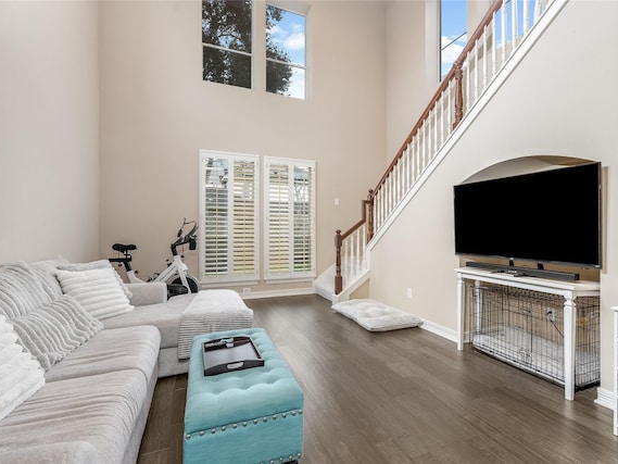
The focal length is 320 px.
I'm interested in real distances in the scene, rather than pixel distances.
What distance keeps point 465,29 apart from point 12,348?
20.9 feet

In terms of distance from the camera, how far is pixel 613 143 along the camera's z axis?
209 cm

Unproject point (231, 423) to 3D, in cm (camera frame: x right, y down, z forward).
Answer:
(-35, 87, 147)

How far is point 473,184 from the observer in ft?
10.4

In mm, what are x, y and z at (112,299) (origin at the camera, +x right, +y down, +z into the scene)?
(-1695, 582, 2850)

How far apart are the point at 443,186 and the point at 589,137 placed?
4.83 ft

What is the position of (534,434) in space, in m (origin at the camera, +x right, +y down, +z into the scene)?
(1.33, 1.19, 1.82)

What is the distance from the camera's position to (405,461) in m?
1.64

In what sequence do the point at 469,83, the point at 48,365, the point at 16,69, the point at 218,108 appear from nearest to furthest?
1. the point at 48,365
2. the point at 16,69
3. the point at 469,83
4. the point at 218,108

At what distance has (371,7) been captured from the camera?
650 cm

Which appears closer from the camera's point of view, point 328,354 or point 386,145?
point 328,354

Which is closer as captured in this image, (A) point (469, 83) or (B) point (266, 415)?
(B) point (266, 415)

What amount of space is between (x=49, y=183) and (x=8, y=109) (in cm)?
84

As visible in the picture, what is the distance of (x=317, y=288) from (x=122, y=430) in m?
4.59

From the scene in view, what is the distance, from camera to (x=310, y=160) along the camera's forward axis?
19.9 ft

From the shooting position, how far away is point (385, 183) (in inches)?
190

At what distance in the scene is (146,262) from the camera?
5.14 meters

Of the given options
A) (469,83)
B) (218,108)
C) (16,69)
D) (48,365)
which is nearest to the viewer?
(48,365)

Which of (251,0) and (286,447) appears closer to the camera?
(286,447)

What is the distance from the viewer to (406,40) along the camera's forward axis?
6007 millimetres

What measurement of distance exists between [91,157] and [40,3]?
6.35 ft

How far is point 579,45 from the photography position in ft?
7.52

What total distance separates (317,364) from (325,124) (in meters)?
4.68
